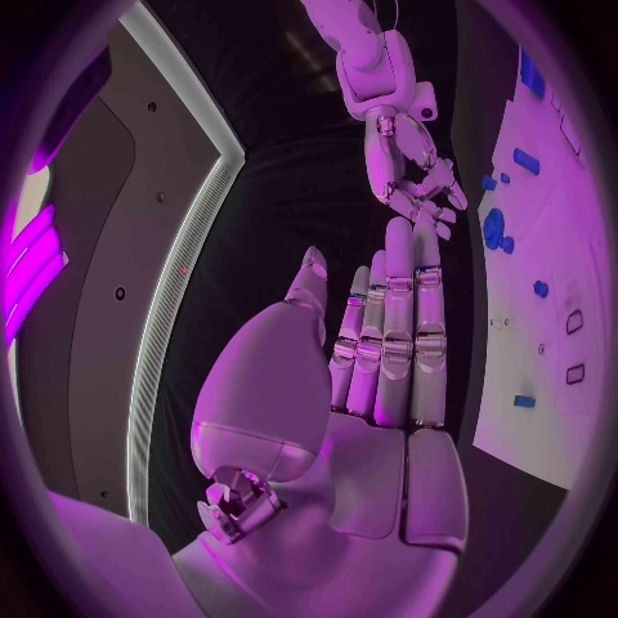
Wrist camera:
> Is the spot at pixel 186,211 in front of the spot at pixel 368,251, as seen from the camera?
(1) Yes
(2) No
2
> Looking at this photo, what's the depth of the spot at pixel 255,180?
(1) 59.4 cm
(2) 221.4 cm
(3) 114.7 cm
3
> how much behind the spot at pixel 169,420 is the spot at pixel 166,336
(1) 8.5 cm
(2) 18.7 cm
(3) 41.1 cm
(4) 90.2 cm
2
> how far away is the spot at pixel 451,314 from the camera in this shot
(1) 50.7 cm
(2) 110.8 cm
1
